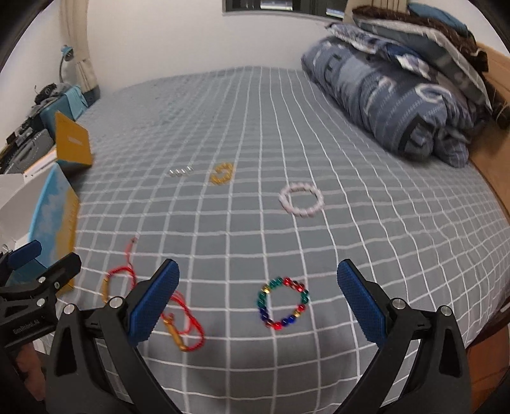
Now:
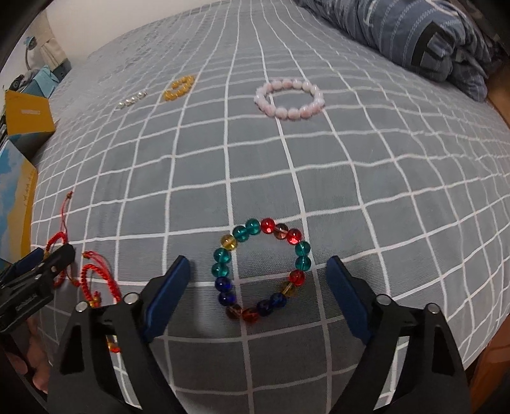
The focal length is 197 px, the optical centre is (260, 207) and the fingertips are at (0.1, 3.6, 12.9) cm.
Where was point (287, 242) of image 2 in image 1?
[297, 290]
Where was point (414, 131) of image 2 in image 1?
[383, 219]
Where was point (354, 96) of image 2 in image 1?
[345, 197]
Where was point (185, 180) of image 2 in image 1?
[237, 251]
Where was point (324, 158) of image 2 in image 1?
[319, 244]
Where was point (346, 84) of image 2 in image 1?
[341, 186]
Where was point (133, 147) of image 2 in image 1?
[193, 218]
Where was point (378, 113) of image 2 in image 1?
[359, 210]
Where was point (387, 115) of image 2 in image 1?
[365, 210]
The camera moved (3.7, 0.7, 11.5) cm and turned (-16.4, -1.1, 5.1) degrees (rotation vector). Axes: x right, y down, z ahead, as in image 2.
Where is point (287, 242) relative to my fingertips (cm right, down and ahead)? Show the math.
Same point in image 1: (297, 290)
Lens distortion: too large to triangulate
Depth: about 12.4 cm
Right of the camera = (x - centre x) * depth / focal length = (287 - 260) * 12.4 / 197 = 1.7 cm
Down from the camera = (y - centre y) * depth / focal length = (242 - 207) * 12.4 / 197 = 2.2 cm
Offset = (right, down, depth) - fingertips = (1.7, 2.2, 12.4) - (0.1, 3.6, 12.9) = (1.6, -1.4, -0.5) cm
Between the fingers? maybe
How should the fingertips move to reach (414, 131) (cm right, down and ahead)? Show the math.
Same point in image 1: (383, 219)
Lens distortion: too large to triangulate
Depth: about 15.7 cm
Right of the camera: about 17.2 cm
Down from the camera: about -8.5 cm
Offset = (right, down, depth) - fingertips = (17.2, -8.5, 15.7) - (0.1, 3.6, 12.9) = (17.1, -12.1, 2.8) cm
Between the fingers? no
